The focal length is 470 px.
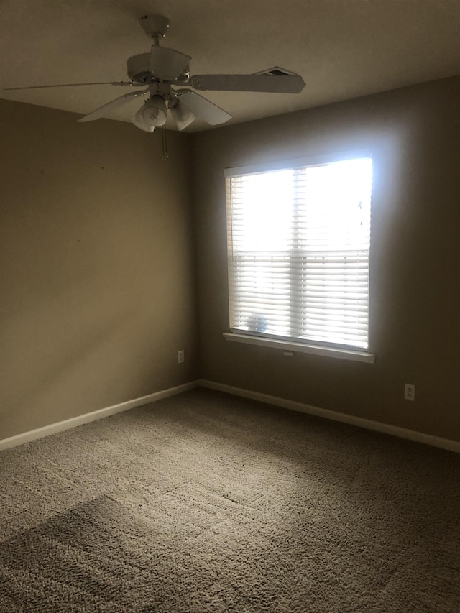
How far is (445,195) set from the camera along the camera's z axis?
304 cm

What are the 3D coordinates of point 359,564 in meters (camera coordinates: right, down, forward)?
(0.58, 1.16, 2.12)

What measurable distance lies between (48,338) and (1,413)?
2.04 ft

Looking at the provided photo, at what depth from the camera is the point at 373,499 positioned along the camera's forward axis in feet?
8.61

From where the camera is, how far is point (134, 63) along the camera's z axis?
84.7 inches

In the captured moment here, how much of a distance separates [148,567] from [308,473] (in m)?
1.19

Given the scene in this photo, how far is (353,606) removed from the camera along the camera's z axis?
6.19 feet

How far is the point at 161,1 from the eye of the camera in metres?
1.94

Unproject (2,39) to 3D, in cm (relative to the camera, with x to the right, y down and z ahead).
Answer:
(-107, -126, 223)

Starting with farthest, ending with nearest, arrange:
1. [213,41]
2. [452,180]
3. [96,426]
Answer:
[96,426] → [452,180] → [213,41]

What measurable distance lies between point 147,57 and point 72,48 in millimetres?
537

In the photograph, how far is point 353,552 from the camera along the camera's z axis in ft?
7.22

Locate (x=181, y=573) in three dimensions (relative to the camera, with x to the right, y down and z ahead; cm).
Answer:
(-21, 118, 208)

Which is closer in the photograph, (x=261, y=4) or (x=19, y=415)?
(x=261, y=4)

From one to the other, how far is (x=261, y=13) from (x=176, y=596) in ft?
8.17

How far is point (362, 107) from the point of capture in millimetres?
3330

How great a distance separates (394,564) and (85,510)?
5.25 feet

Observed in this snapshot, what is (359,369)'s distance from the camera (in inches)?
140

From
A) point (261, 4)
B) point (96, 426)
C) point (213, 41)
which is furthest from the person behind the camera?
point (96, 426)

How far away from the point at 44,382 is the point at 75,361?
29 cm

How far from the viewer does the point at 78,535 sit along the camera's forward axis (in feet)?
7.77

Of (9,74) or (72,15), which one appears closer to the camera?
(72,15)

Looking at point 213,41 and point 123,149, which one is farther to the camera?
point 123,149
